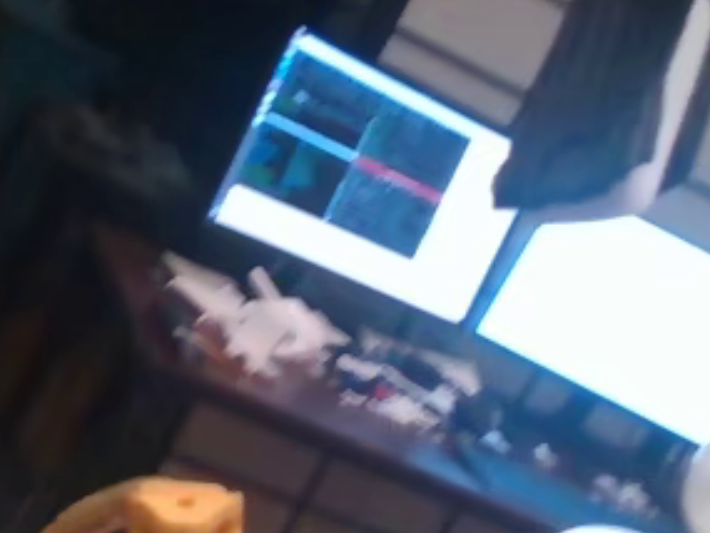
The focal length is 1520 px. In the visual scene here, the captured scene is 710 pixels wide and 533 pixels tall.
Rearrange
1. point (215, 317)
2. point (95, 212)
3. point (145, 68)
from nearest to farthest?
point (215, 317) → point (95, 212) → point (145, 68)

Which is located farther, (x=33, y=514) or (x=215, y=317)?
(x=215, y=317)

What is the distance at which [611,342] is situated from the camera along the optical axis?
2.574m

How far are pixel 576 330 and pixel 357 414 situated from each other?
0.626 metres

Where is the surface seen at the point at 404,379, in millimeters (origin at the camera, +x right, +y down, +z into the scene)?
(74, 169, 2284)

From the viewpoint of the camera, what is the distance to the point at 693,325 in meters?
2.609

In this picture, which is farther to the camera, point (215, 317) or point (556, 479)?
point (556, 479)

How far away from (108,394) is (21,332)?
0.321 meters

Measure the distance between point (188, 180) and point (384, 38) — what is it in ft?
1.578

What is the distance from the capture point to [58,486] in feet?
6.934

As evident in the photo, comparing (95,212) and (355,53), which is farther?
(95,212)

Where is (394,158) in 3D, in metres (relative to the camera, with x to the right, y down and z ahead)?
(0.061, -0.167, 2.359)

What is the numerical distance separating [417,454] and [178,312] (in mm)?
373

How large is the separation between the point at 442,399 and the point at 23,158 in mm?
921

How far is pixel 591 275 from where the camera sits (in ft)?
8.317

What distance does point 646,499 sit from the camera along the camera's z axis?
2.461 m

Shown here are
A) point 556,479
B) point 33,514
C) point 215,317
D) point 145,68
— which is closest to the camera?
point 33,514

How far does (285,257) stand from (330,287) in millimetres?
89

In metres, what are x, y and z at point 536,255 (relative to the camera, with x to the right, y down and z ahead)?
(0.293, -0.018, 2.497)

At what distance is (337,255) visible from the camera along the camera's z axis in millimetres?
2369

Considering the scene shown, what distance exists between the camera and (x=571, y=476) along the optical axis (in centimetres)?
233.0

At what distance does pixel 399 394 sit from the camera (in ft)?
7.232

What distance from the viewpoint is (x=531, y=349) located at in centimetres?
253.7
